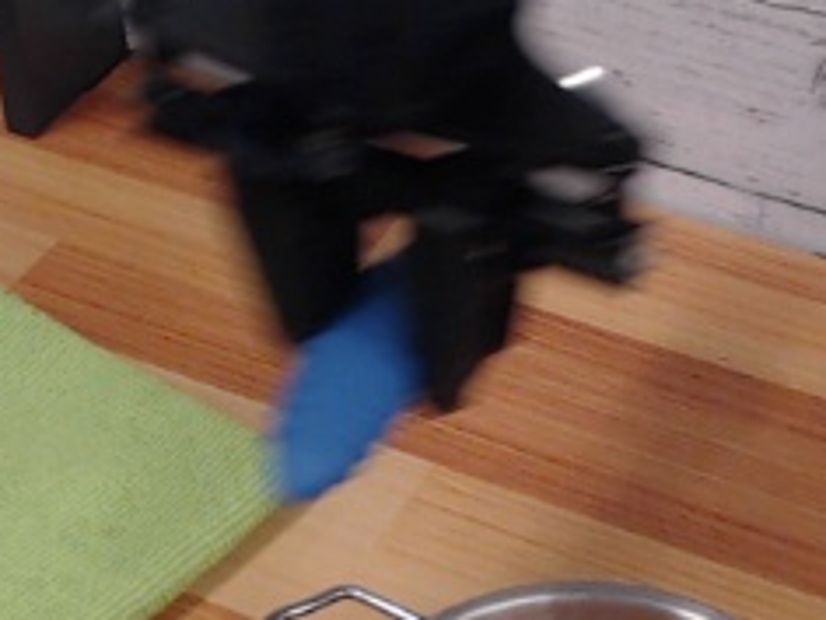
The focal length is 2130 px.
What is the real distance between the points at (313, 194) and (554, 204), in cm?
5.0
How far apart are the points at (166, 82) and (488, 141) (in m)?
0.066
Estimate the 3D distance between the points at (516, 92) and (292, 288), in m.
0.063
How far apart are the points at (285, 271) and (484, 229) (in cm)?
4.7
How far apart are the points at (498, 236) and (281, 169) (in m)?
0.041
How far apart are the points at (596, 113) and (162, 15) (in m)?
0.083
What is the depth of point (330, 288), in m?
0.411
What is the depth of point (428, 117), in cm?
35.7
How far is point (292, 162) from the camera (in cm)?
38.1
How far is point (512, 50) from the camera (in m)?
0.369
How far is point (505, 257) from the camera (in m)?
0.379
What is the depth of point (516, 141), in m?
0.354
